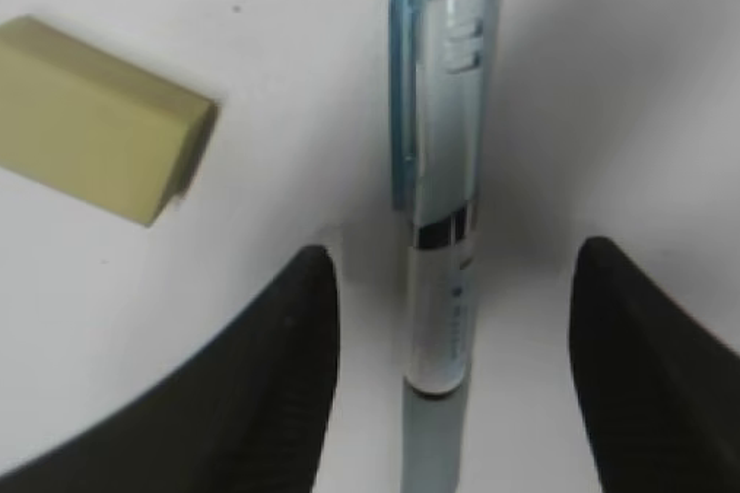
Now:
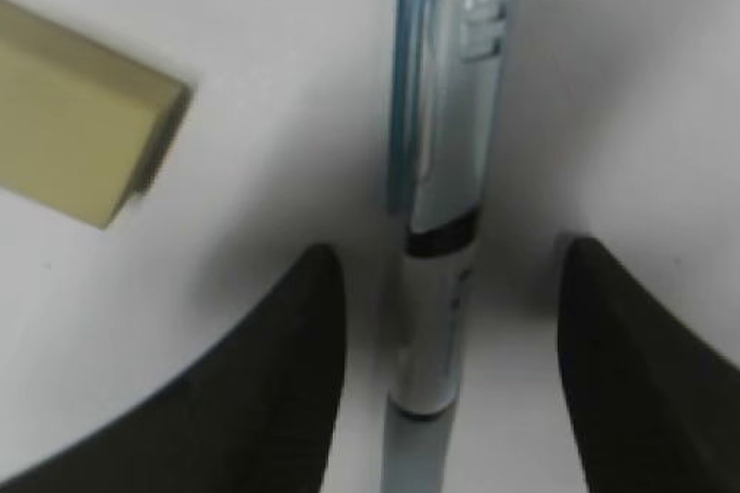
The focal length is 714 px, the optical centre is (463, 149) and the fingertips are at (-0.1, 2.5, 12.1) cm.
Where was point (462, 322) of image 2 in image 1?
[472, 307]
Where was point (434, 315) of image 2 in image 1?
[437, 303]
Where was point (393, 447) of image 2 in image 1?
[410, 423]
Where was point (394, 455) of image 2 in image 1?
[411, 431]
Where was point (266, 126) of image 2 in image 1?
[286, 135]
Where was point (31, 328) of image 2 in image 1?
[92, 313]
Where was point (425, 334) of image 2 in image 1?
[430, 321]
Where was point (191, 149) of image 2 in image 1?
[223, 156]
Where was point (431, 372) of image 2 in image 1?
[438, 355]
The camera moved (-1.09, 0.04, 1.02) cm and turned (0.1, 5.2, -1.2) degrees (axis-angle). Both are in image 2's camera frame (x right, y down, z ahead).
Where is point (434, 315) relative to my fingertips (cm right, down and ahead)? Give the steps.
Match in image 1: (437, 303)
Lens distortion: small
With the camera's turn undone = (437, 303) rotated by (-0.1, -5.2, 1.2) degrees = (368, 304)
Shift in x = 368 - 434 = -66 px
Pixels from centre = 368 - 463 = -95 px
Depth = (focal length * move right - pixels from centre * move ahead) / shift = (714 * (-1.09) - (-95) * 1.02) / (-66) = (-778.26 - (-96.9)) / (-66) = -681.36 / (-66) = 10.3 cm
Right of the camera = (x - centre x) * depth / focal length = (434 - 463) * 10.3 / 714 = -0.4 cm
Down from the camera = (y - centre y) * depth / focal length = (315 - 149) * 10.3 / 714 = 2.4 cm
From the fingertips = (right, down, depth) - fingertips = (-0.4, 2.4, 10.3) - (-0.1, 2.5, 12.1) = (-0.3, -0.1, -1.8) cm
Is that point where the fingertips would close? yes
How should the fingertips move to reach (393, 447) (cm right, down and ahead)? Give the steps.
Match in image 1: (410, 423)
Lens distortion: small
With the camera's turn undone = (410, 423) rotated by (-0.1, -5.2, 1.2) degrees = (338, 426)
Shift in x = 338 - 393 = -55 px
Pixels from centre = 338 - 463 = -125 px
Depth = (focal length * move right - pixels from centre * move ahead) / shift = (714 * (-1.09) - (-125) * 1.02) / (-55) = (-778.26 - (-127.5)) / (-55) = -650.76 / (-55) = 11.8 cm
Right of the camera = (x - centre x) * depth / focal length = (393 - 463) * 11.8 / 714 = -1.2 cm
Down from the camera = (y - centre y) * depth / focal length = (447 - 149) * 11.8 / 714 = 4.9 cm
From the fingertips = (right, down, depth) - fingertips = (-1.2, 4.9, 11.8) - (-0.1, 2.5, 12.1) = (-1.1, 2.4, -0.3) cm
Is that point where the fingertips would close? no
